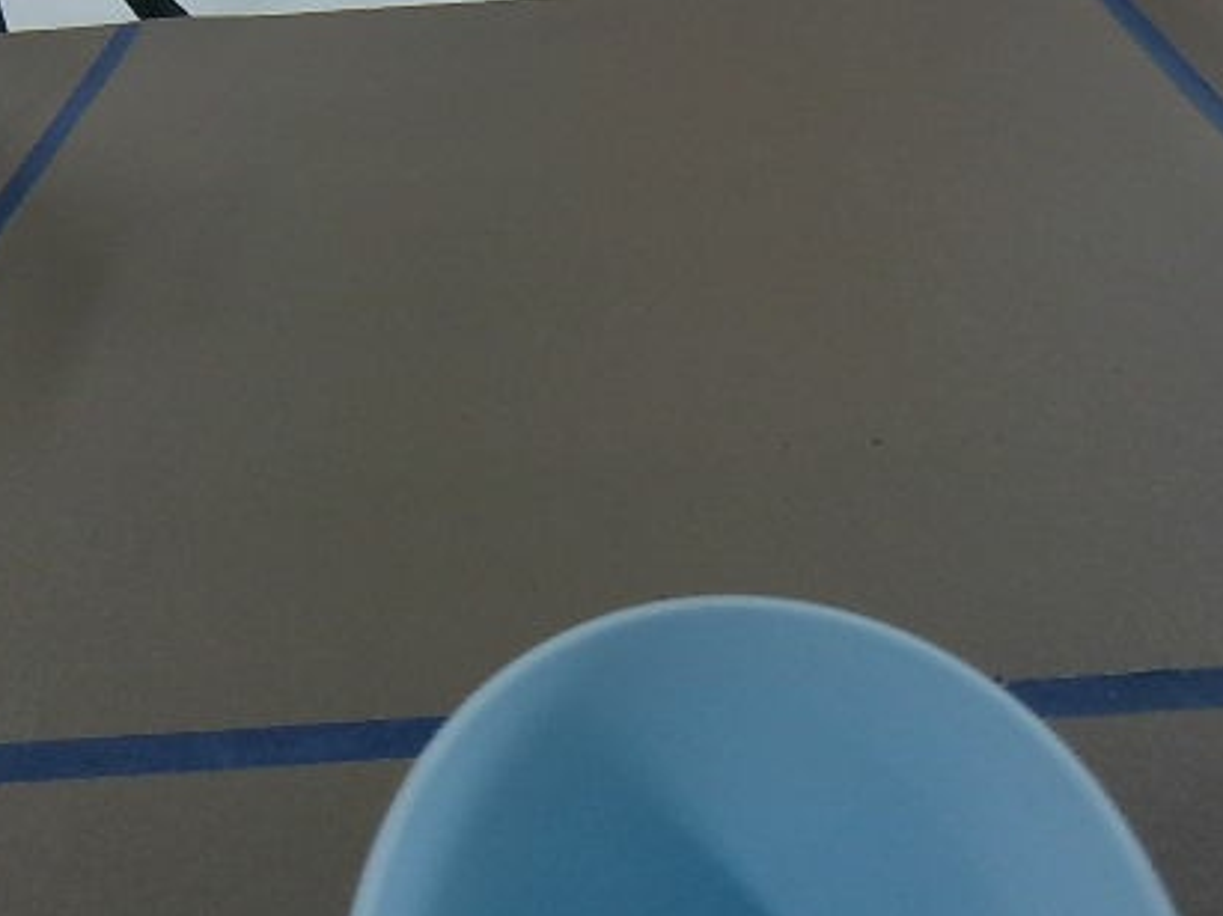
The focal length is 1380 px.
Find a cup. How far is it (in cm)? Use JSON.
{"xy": [781, 902], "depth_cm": 14.5}
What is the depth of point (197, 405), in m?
0.330
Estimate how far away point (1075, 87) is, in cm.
43.3
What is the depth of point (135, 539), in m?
0.293
